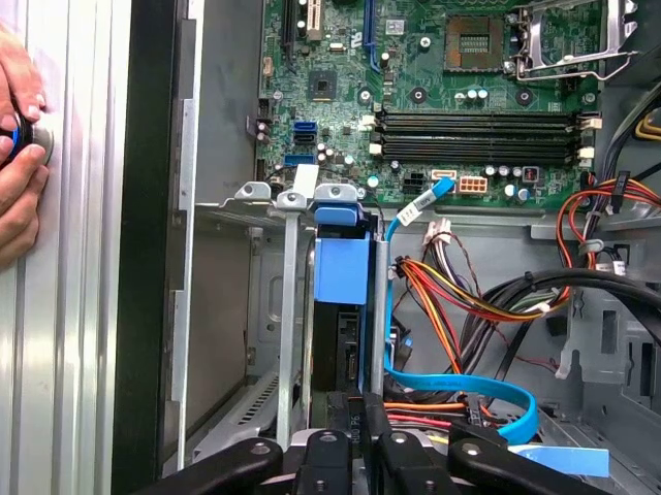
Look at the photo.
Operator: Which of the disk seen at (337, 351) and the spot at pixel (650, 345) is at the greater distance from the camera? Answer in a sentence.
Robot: The spot at pixel (650, 345) is further away.
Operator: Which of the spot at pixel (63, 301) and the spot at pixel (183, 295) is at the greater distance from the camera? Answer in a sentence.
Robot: The spot at pixel (63, 301) is further away.
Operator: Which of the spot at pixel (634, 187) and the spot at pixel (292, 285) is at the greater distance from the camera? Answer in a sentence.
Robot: The spot at pixel (634, 187) is further away.
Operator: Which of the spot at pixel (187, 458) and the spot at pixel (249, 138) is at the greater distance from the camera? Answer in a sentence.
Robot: The spot at pixel (249, 138) is further away.
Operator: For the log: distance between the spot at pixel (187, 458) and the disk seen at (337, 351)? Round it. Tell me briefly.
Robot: roughly 0.08 meters
